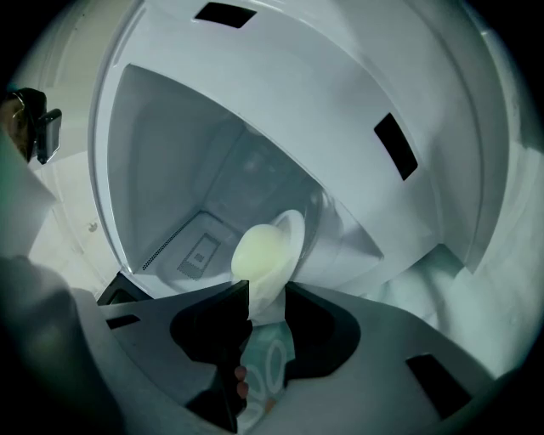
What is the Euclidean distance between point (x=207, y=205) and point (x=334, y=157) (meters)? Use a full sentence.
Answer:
Going straight from point (x=207, y=205) to point (x=334, y=157) covers 0.376 m.
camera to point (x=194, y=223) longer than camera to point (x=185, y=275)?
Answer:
yep
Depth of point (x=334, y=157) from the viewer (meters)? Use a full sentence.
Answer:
In camera coordinates, point (x=334, y=157) has a depth of 0.040 m.
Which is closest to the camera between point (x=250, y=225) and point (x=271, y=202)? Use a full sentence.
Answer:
Comparing how far point (x=250, y=225) and point (x=271, y=202) are from the camera, the nearer is point (x=271, y=202).
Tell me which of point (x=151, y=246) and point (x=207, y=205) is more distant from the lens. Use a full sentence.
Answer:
Measured from the camera, the farther of point (x=151, y=246) and point (x=207, y=205) is point (x=207, y=205).
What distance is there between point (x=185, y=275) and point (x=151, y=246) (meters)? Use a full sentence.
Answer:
The distance from point (x=185, y=275) to point (x=151, y=246) is 0.093 m.
